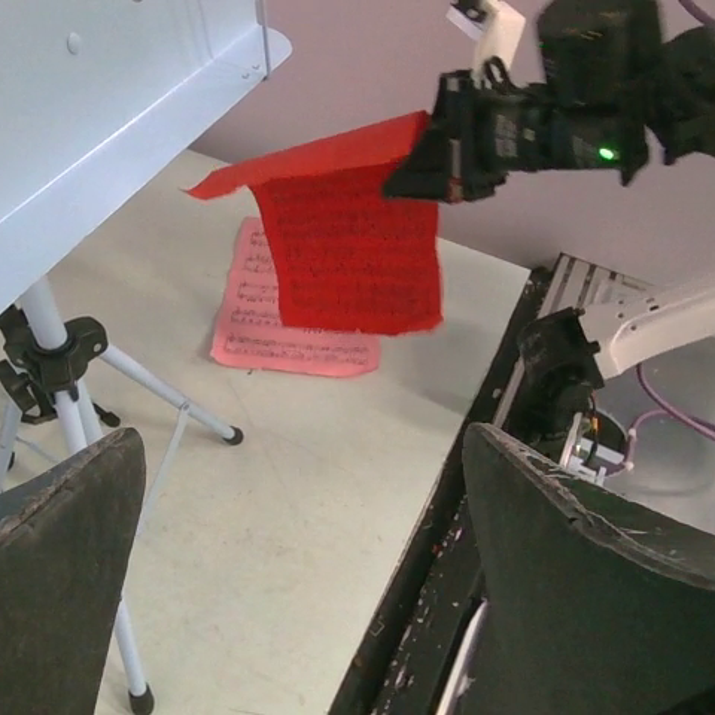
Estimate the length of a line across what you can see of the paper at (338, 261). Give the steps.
Actual span ≈ 19.4 cm
Edge pixels: (305, 145), (359, 331)
Span in the image = √((359 − 305)² + (331 − 145)²) = 194 px
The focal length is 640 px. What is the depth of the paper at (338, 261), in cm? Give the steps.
Depth = focal length × actual span / span in the image = 640 × 19.4 / 194 = 64.0 cm
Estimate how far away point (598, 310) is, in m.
0.63
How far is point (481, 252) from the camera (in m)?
1.00
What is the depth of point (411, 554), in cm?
64.2
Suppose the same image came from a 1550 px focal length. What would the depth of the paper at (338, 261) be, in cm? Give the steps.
Depth = focal length × actual span / span in the image = 1550 × 19.4 / 194 = 155.0 cm
